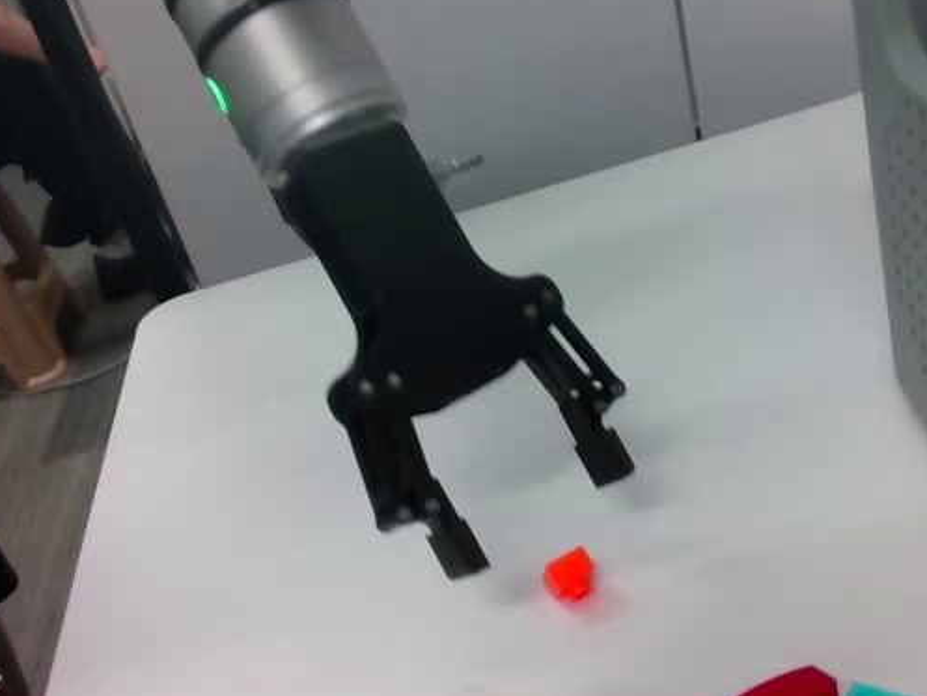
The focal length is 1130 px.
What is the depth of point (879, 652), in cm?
35.2
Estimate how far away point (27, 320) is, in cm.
218.4
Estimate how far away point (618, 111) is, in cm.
79.7
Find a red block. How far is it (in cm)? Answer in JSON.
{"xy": [571, 575], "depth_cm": 39.7}
